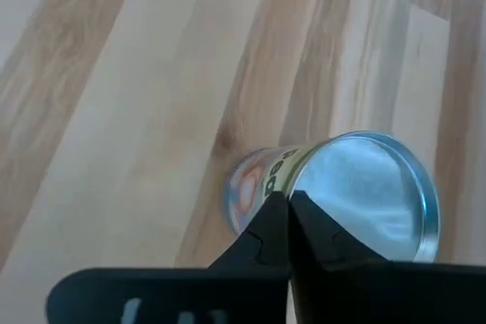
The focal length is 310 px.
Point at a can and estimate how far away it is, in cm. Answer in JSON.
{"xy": [360, 174], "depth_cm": 12.7}
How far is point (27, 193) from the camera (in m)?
0.159
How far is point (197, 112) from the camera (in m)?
0.187
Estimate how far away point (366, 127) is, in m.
0.213
